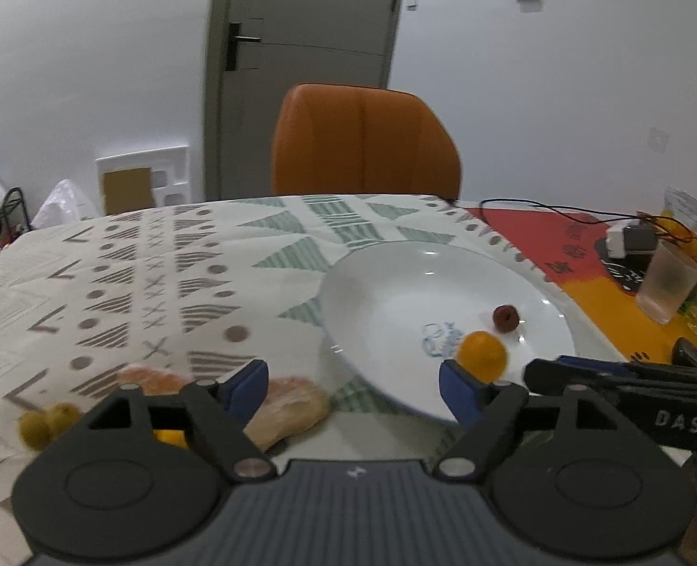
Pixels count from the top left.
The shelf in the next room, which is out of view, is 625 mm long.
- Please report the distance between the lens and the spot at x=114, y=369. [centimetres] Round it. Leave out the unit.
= 20
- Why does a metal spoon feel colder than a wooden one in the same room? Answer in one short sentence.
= Metal conducts heat away from your hand faster than wood does.
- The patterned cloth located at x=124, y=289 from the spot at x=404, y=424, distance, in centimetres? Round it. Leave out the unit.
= 27
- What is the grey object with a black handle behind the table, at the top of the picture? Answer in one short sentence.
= It is a door.
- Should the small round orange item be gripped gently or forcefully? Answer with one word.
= Gently
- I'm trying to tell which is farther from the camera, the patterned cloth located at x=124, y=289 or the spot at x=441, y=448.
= patterned cloth located at x=124, y=289
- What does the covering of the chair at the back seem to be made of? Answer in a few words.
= Leather or imitation leather
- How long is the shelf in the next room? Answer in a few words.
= 625 mm
